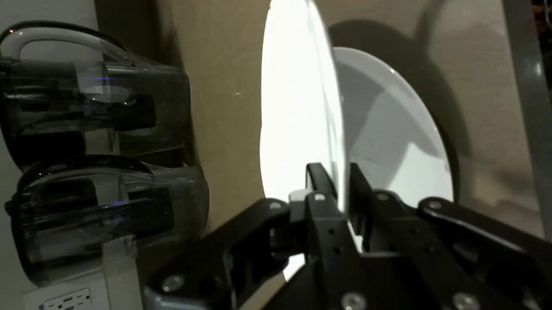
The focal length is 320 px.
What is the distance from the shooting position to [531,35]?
0.165m

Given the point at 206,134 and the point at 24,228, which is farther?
the point at 206,134

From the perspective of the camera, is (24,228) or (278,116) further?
(24,228)

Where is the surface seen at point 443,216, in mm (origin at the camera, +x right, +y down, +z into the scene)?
(60, 22, 116)

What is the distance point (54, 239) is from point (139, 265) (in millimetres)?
220

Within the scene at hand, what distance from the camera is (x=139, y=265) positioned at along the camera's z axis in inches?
24.38

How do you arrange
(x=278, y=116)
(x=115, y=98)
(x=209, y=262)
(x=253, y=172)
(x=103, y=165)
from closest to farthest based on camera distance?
(x=209, y=262) < (x=278, y=116) < (x=253, y=172) < (x=103, y=165) < (x=115, y=98)

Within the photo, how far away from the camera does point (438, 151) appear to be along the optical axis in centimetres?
18.2

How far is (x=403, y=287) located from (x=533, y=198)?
117 millimetres

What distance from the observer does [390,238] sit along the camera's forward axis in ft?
0.349

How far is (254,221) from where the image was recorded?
0.110 meters

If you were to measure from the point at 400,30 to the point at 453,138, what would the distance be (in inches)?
2.98

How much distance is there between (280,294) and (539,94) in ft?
0.565

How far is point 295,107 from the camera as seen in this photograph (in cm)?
22.6

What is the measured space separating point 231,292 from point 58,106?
49.5 cm

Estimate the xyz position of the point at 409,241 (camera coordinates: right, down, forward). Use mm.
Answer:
(39, 26, 94)

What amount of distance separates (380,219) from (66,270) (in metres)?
0.504

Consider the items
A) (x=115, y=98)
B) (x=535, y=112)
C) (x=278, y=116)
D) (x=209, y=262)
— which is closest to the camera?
(x=209, y=262)

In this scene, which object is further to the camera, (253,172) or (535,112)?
(253,172)

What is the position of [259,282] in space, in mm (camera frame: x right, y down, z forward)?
(-7, 46, 115)

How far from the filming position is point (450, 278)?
2.98 inches

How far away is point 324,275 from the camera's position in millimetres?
77

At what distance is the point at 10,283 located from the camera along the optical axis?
1.698 ft
